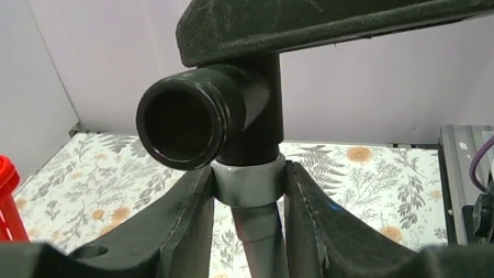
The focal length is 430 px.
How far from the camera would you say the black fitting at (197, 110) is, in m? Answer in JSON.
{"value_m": 0.094}

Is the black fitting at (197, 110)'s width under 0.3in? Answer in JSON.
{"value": false}

